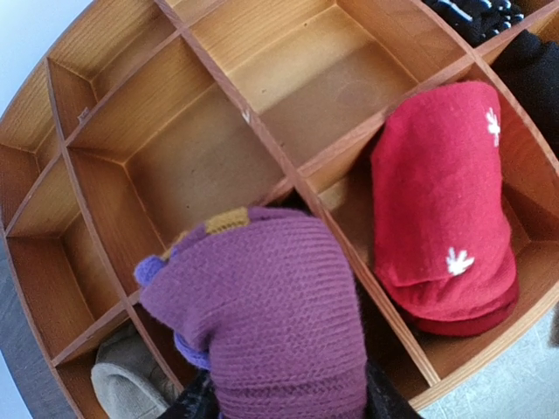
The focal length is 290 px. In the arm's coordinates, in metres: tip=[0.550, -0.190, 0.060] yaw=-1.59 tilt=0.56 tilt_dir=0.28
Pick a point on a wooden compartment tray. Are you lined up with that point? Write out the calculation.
Wooden compartment tray: at (169, 113)
Where the gripper would land: (289, 367)
Gap right in the image: about -0.074 m
Gap up in the image: about 0.116 m
Image right, in the arm's axes = (cos(yaw), sin(yaw)) = (cos(-1.59), sin(-1.59)) = (-0.019, -1.000)
Image up, in the arm's axes = (-sin(yaw), cos(yaw)) = (1.000, -0.019)
Move = gap right * image right + gap up * image up = -0.074 * (-0.019, -1.000) + 0.116 * (1.000, -0.019) = (0.117, 0.072) m
Target = tip + move = (0.550, -0.190) + (0.117, 0.072) = (0.667, -0.118) m
Length of the move = sqrt(0.117^2 + 0.072^2) = 0.137 m
Lined up (within 0.02 m)? 0.137 >= 0.02, so no
